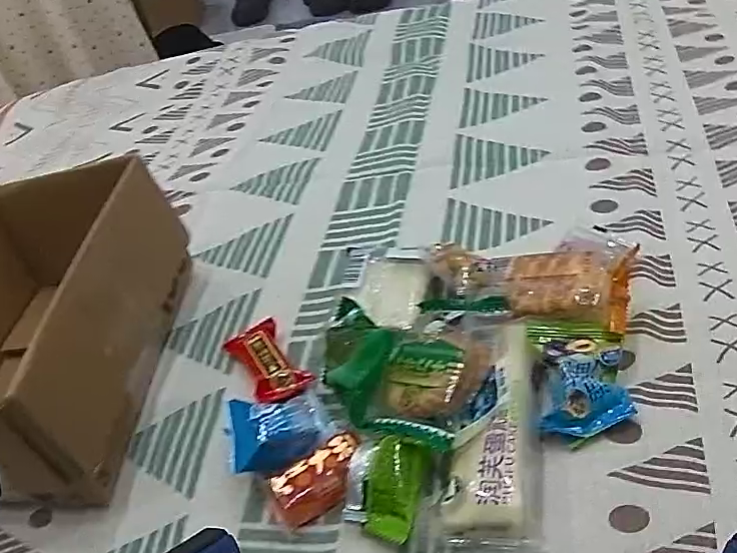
Which way should the cardboard box at (31, 257) slide to reach the farther side edge of the photo, right or left? right
With the gripper at the image centre, which of its sides is more likely to bump the dotted cloth at (19, 5), left or right? left
